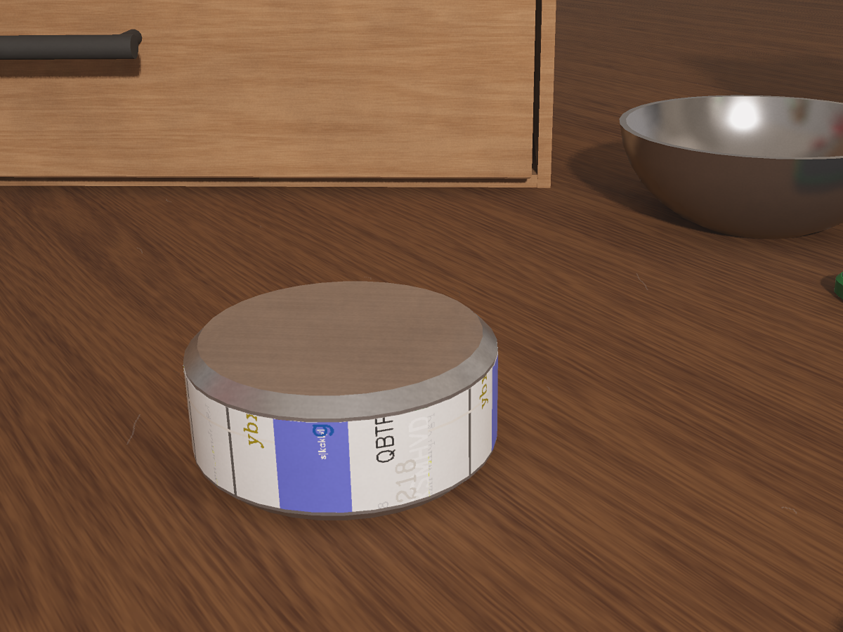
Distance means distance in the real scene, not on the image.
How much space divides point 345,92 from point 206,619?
0.34m

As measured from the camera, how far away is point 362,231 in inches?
19.01

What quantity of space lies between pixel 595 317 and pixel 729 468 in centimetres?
10.8

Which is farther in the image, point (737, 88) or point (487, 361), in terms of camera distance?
point (737, 88)

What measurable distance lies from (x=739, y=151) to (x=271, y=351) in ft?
1.08

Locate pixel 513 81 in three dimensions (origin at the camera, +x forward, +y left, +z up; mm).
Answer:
(513, -44, 113)

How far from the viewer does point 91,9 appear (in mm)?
515

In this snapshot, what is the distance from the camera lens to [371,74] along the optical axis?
0.52m

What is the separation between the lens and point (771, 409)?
0.32m

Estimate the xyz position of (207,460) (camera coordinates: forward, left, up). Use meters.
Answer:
(0.276, 0.055, -0.037)

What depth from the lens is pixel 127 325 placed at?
1.268ft

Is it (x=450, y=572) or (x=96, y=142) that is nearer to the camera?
(x=450, y=572)

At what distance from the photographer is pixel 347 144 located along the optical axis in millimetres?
531

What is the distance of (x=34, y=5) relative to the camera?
0.52 m

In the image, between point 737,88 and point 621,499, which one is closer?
point 621,499

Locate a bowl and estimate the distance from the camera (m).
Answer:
[740,180], 0.424 m

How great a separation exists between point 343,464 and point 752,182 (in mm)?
241

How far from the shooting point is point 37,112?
0.54 m
